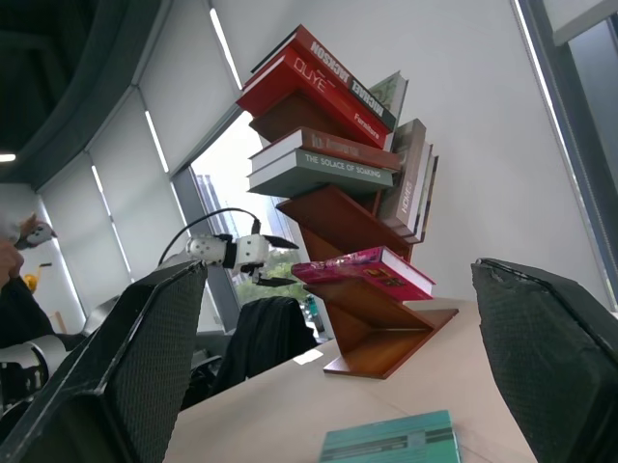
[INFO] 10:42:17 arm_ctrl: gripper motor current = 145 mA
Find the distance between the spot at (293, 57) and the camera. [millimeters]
574 mm
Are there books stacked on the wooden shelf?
Yes, several books are stacked on it.
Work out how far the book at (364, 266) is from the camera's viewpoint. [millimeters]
623 mm
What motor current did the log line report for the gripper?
It reported 145 mA.
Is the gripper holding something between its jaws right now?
No, they're empty.
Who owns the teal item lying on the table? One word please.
Unknown.
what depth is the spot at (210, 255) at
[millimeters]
655 mm
